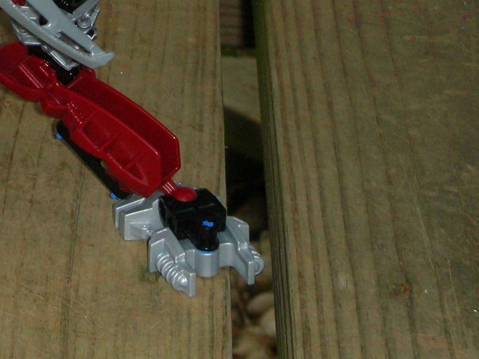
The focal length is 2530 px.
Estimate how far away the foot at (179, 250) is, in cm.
76.1
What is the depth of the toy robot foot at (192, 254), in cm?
76.1
